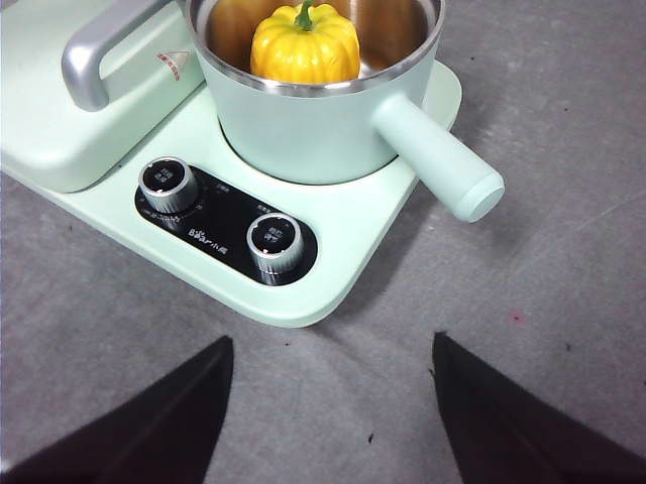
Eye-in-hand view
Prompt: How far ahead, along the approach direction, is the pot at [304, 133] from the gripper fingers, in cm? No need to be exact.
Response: roughly 17 cm

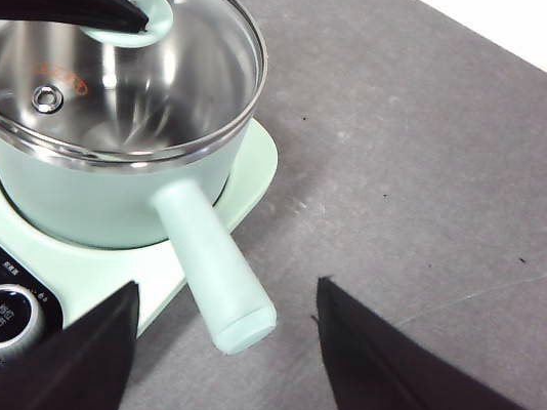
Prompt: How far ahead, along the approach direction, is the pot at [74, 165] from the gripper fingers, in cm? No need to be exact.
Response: roughly 9 cm

